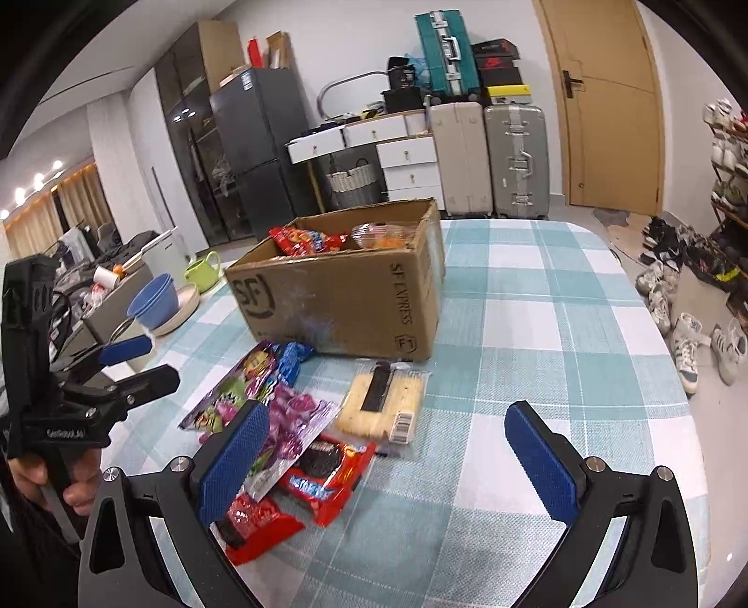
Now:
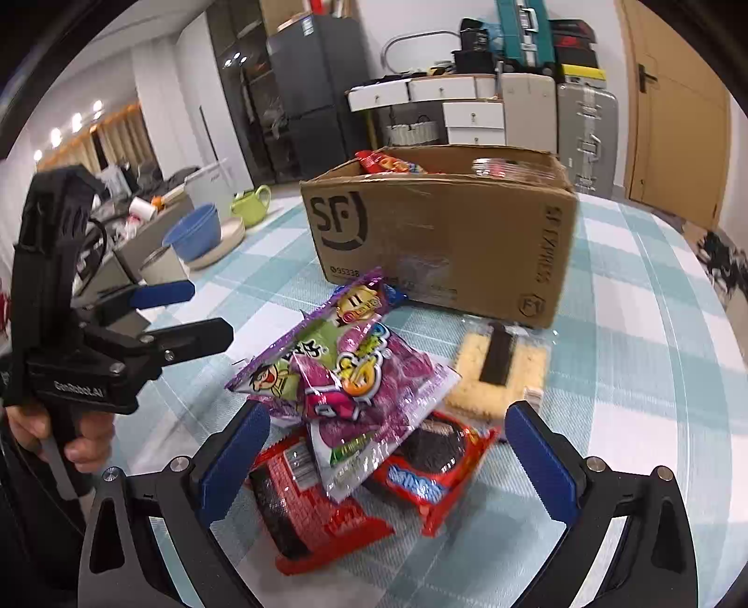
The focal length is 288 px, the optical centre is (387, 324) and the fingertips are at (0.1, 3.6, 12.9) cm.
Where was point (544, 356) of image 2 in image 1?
[418, 384]
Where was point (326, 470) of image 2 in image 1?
[247, 479]
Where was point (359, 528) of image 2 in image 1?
[275, 521]
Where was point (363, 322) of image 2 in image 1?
[260, 376]
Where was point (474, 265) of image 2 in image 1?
[352, 320]
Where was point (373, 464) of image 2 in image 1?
[279, 474]
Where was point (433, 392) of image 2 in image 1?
[321, 421]
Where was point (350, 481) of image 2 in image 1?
[265, 487]
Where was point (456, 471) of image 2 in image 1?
[336, 476]
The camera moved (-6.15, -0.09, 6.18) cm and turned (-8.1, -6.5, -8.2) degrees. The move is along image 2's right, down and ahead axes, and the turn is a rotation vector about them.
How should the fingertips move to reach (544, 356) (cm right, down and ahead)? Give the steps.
Same point in image 1: (418, 384)
Lens distortion: too large to triangulate
Estimated depth ≈ 18.0 cm
Right of the camera ≈ 11.0 cm
Down from the camera ≈ 2.2 cm
Offset = (right, down, depth) - fingertips = (11.0, 2.2, 18.0) - (0.1, 3.6, 12.9) = (10.9, -1.4, 5.1) cm
Between the fingers? no
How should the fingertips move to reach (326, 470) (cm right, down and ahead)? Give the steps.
Same point in image 1: (247, 479)
Lens distortion: too large to triangulate
Estimated depth ≈ 12.7 cm
Right of the camera ≈ -3.1 cm
Down from the camera ≈ 7.2 cm
Offset = (right, down, depth) - fingertips = (-3.1, 7.2, 12.7) - (0.1, 3.6, 12.9) = (-3.2, 3.6, -0.2) cm
Between the fingers? no
